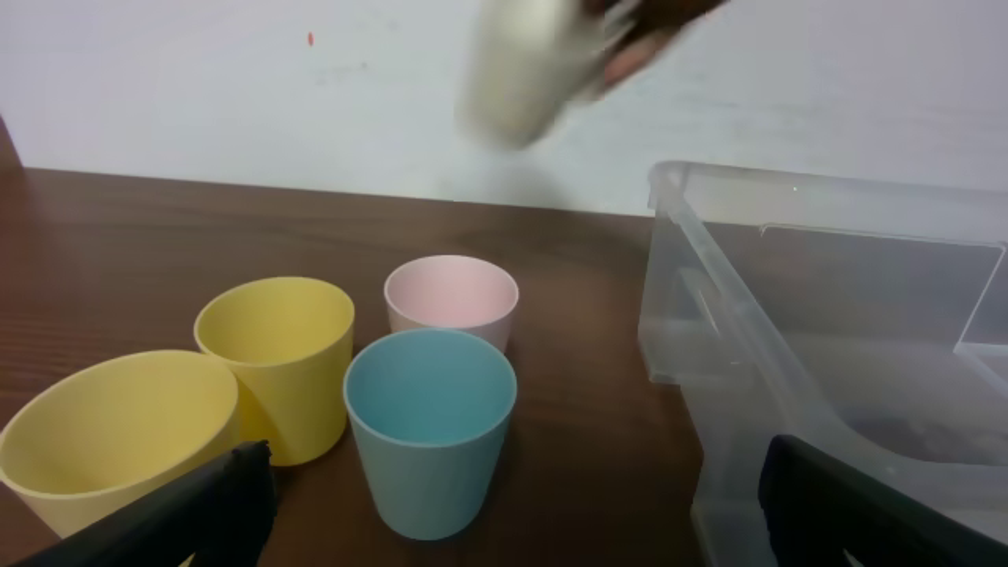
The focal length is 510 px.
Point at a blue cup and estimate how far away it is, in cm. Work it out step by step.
Pixel: (432, 385)
Edges: (415, 332), (466, 525)
Size in the image = sqrt((466 - 415)^2 + (525 - 332)^2) = 200 px
True size: about 9.9 cm
Depth = focal length * true size / size in the image = 510 * 9.9 / 200 = 25.2 cm
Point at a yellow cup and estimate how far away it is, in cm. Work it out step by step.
Pixel: (274, 328)
Edges: (256, 283), (333, 445)
Size in the image = sqrt((333 - 256)^2 + (445 - 283)^2) = 179 px
True size: about 10.6 cm
Depth = focal length * true size / size in the image = 510 * 10.6 / 179 = 30.2 cm
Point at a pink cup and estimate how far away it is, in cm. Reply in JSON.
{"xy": [449, 292], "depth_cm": 36.8}
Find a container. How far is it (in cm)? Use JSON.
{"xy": [824, 312], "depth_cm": 41.1}
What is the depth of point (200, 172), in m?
0.59
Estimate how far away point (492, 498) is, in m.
0.28
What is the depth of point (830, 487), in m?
0.07
